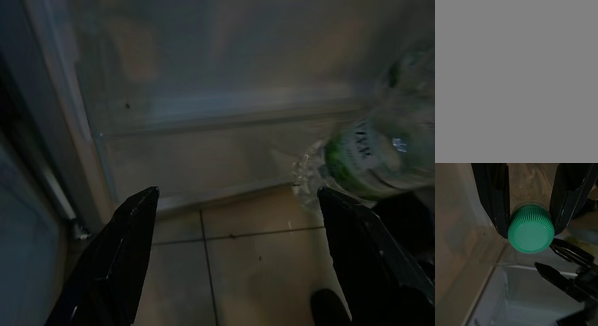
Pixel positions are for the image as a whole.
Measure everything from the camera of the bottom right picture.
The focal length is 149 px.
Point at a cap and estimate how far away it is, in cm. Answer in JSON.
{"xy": [531, 233], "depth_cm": 9.0}
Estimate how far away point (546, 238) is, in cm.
9.3
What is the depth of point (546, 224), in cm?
8.6
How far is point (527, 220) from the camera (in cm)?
8.4
